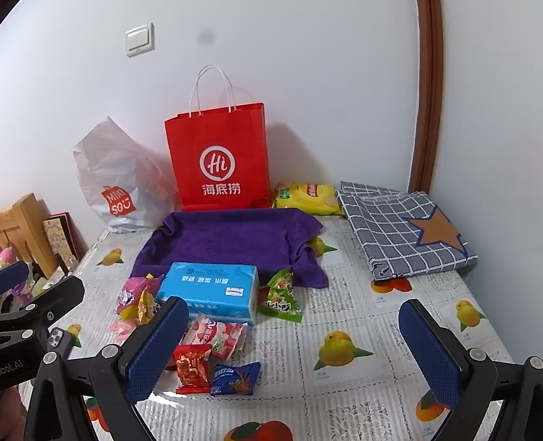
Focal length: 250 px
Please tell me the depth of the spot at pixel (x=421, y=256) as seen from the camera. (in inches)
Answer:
16
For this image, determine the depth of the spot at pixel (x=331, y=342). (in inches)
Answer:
13
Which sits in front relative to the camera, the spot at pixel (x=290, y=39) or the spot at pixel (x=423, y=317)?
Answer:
spot at pixel (x=423, y=317)
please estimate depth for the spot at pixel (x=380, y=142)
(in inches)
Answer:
25
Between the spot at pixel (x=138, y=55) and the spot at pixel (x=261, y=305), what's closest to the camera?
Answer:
spot at pixel (x=261, y=305)
